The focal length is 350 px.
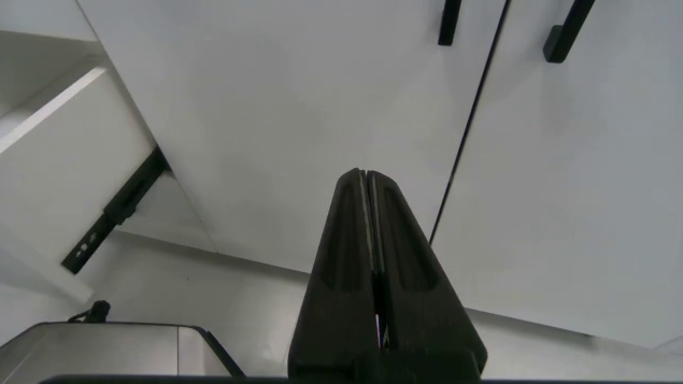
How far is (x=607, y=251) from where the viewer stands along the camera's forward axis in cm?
45.8

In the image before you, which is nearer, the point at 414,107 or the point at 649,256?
the point at 414,107

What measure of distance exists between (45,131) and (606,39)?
1.688ft

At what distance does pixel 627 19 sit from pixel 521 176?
0.583 ft

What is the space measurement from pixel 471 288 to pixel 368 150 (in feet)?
1.170

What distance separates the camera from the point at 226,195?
54.5 cm

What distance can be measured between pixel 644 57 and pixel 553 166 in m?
0.128

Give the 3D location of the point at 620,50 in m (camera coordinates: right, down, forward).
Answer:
(0.218, -0.111, 0.274)

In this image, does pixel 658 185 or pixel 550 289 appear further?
pixel 550 289

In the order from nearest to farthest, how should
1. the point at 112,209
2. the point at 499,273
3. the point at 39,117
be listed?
the point at 39,117
the point at 112,209
the point at 499,273

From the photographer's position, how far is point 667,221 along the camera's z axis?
398mm

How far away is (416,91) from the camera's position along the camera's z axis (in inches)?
13.42

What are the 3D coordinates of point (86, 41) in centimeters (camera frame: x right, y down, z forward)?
(-27.4, -16.2, 37.4)

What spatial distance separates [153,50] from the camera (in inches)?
14.32

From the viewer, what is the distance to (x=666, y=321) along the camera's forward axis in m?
0.544

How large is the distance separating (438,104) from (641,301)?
469mm

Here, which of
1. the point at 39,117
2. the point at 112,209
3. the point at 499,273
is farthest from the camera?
the point at 499,273

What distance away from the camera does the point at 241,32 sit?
1.073 feet

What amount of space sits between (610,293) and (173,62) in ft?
2.198

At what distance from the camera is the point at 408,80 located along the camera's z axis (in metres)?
0.332

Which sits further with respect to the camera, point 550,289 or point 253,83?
point 550,289

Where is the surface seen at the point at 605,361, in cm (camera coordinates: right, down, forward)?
(50.9, 32.8, 67.4)

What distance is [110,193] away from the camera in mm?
441
